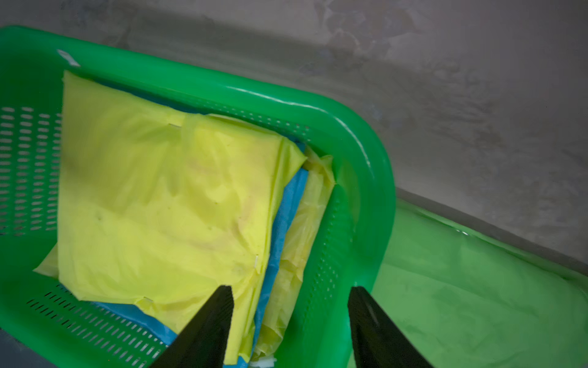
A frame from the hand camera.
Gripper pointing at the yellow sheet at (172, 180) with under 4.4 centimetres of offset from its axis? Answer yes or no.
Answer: no
